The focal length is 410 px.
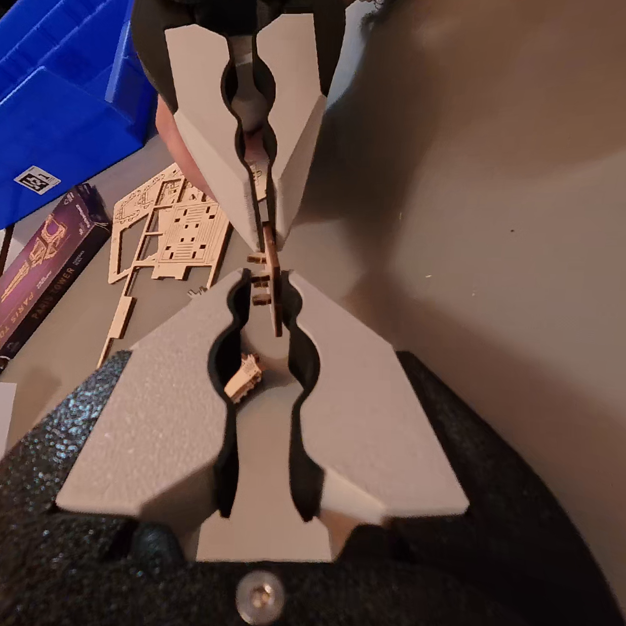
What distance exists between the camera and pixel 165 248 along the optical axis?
0.299 m

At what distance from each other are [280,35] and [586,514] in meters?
0.211

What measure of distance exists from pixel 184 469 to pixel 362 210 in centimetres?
19.3

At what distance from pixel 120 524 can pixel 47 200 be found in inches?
19.45

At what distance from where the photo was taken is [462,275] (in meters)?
0.196

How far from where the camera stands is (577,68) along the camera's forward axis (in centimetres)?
20.8

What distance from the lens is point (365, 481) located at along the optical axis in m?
0.069

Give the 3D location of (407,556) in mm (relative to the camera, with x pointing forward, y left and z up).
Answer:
(62, -13, -36)

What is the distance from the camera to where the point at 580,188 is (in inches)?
7.38

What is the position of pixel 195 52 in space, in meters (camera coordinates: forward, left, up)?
(0.164, 0.049, 0.107)

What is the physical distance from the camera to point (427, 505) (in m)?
0.067

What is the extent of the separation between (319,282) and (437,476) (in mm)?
165

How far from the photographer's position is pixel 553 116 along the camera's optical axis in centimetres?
20.5

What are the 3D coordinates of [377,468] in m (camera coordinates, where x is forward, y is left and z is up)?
(0.071, -0.010, -0.027)

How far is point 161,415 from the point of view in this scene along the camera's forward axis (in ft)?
0.250

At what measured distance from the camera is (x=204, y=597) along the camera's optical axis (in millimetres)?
48
